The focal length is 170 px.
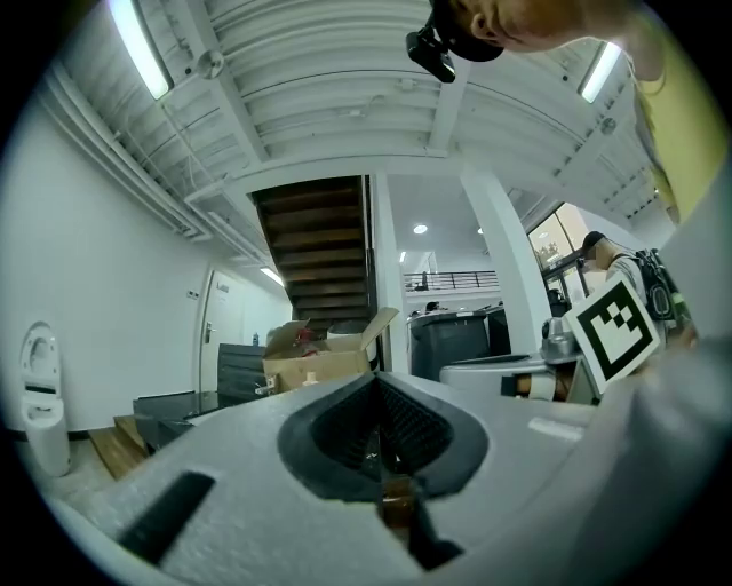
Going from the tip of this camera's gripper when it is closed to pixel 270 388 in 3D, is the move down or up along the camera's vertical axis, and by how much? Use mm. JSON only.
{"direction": "down", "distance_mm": 392}

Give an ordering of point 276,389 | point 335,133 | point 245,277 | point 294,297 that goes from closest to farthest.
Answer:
point 276,389 < point 335,133 < point 294,297 < point 245,277

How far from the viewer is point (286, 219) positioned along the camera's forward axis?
6.056 feet

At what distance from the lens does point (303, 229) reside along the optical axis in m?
2.000

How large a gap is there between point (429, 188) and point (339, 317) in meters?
3.554

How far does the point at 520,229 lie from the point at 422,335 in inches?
43.28

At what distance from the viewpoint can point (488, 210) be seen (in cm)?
114.0

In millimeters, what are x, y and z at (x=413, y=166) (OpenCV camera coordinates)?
(405, -1151, 1377)

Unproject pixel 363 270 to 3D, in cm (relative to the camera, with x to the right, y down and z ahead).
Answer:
(-8.9, -27.5, 236.3)

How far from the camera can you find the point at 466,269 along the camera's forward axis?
6.891 metres

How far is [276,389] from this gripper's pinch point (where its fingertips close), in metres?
0.856

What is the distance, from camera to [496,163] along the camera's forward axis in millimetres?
1307

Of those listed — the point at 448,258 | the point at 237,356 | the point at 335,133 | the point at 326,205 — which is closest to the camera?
the point at 237,356

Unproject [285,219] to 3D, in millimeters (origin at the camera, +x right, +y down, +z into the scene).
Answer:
(-998, -848, 1846)

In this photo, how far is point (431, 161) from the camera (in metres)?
1.317

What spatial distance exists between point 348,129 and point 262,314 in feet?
12.219

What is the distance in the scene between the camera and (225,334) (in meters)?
2.376

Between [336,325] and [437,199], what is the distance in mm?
4038

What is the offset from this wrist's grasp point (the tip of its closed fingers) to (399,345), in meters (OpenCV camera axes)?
(0.174, 0.278, 0.904)

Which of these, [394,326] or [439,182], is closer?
[394,326]

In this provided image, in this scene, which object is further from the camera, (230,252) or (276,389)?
(230,252)

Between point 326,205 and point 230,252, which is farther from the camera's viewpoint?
point 230,252

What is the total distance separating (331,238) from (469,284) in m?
6.839

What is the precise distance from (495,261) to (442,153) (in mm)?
1060

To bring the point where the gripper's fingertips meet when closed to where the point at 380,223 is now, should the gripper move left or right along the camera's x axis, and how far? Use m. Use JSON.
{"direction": "right", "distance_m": 0.074}

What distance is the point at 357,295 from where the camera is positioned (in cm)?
269.9

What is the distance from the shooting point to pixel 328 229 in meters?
2.041
